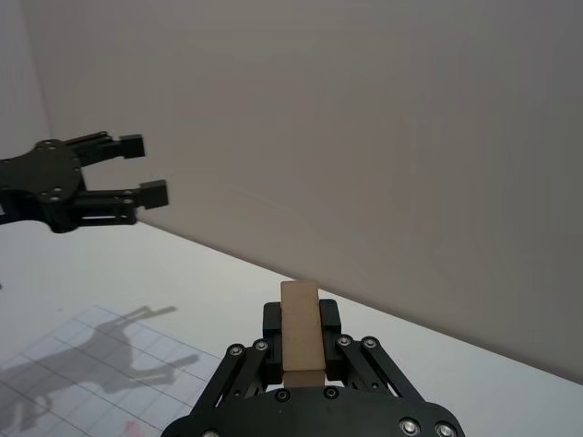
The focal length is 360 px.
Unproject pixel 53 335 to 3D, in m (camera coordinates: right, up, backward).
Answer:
(-0.244, -0.120, -0.369)

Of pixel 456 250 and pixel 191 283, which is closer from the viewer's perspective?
pixel 456 250

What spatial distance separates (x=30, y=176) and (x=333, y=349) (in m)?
0.222

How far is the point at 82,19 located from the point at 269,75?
30.4cm

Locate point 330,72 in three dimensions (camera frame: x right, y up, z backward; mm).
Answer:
(40, 151, -373)

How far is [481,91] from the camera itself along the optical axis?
1.033 feet

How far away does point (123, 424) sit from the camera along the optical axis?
0.948ft

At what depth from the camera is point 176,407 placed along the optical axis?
0.303 metres

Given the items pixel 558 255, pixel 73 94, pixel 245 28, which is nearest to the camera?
pixel 558 255

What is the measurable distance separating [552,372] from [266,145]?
39.4 centimetres

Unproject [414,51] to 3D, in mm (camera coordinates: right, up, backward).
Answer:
(113, 154, -329)

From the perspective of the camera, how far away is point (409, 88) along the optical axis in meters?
0.342

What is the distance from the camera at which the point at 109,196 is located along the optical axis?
0.236 m

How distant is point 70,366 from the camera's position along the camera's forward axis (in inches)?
13.27

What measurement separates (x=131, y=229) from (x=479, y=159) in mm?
478

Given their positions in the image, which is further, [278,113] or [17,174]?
[278,113]

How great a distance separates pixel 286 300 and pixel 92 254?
42.8 centimetres

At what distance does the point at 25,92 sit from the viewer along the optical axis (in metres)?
0.574

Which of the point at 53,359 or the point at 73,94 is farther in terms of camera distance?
the point at 73,94

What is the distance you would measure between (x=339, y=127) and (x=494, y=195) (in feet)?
0.549

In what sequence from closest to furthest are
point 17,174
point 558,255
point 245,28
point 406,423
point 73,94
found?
point 406,423, point 17,174, point 558,255, point 245,28, point 73,94

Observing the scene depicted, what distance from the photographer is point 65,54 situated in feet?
1.781

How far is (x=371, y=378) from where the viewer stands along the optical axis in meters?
0.123
